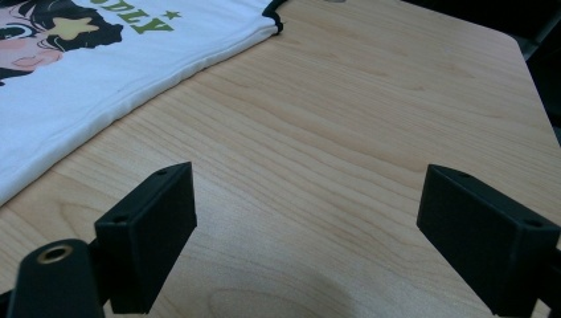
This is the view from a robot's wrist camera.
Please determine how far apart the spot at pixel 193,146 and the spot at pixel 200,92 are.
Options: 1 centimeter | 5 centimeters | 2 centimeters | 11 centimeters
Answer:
5 centimeters
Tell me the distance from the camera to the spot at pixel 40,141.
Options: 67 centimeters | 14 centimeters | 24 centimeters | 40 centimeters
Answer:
14 centimeters
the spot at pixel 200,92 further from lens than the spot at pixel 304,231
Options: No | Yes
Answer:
Yes
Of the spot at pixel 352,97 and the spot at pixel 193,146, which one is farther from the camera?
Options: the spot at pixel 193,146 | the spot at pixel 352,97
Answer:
the spot at pixel 352,97
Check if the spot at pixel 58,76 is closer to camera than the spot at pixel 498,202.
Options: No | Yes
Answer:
No
